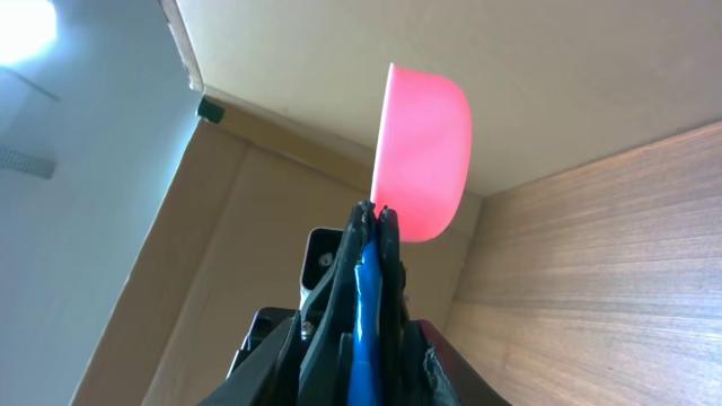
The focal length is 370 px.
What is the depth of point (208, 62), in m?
0.778
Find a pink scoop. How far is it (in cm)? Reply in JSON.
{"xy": [424, 133], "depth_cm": 12.7}
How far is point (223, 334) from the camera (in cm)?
85.0
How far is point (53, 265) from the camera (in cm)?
247.3
